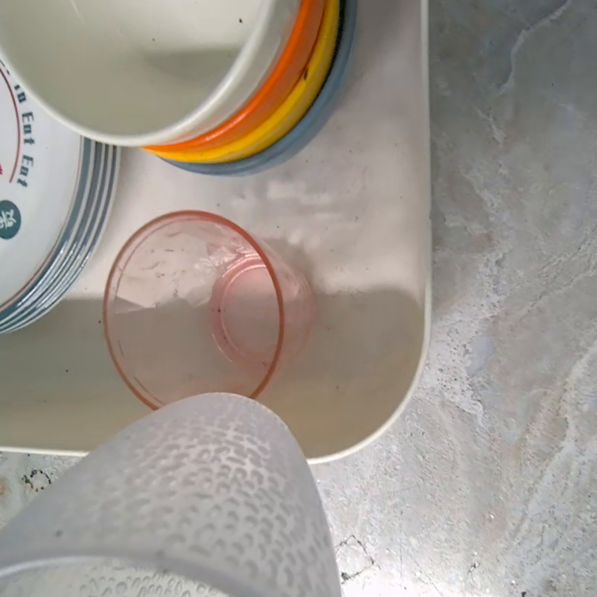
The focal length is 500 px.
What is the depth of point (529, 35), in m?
0.223
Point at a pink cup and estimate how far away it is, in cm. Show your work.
Location: (207, 307)
Edges: (117, 262), (275, 374)
Span in pixels = √((275 − 117)² + (374 − 262)²) = 194 px
Real span ≈ 10.4 cm
Depth = focal length × real span / span in pixels = 500 × 10.4 / 194 = 26.8 cm
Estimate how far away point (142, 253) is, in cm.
26.9
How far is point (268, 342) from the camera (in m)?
0.260
